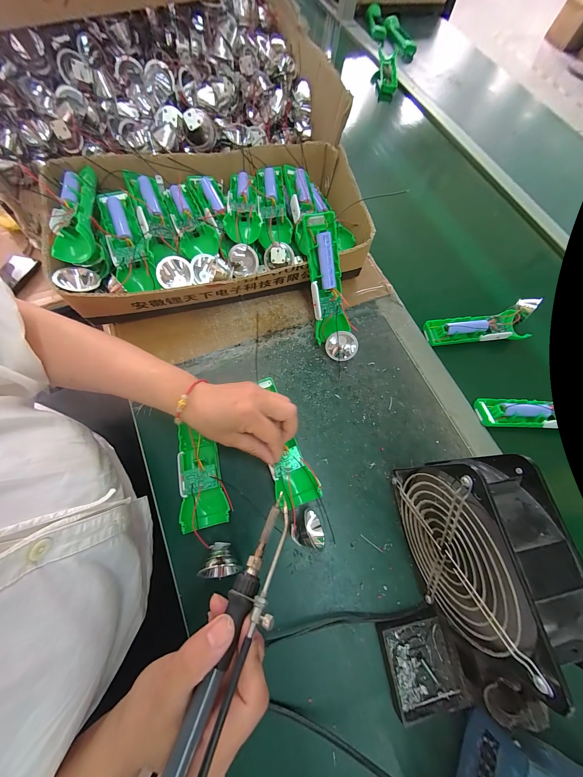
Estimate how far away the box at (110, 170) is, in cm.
37.8
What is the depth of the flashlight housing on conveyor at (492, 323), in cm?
39.3
